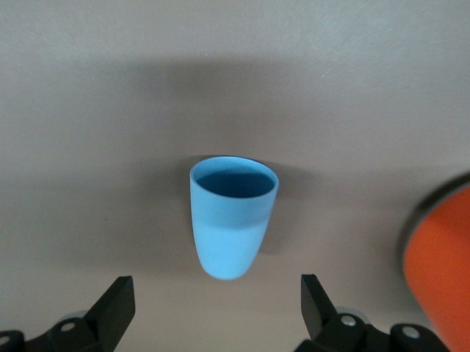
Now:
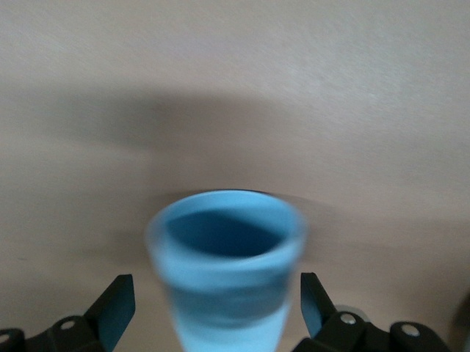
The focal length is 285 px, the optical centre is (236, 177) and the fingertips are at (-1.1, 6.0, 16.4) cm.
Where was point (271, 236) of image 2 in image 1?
[256, 192]
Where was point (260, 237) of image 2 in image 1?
[249, 192]
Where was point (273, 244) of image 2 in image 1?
[257, 195]
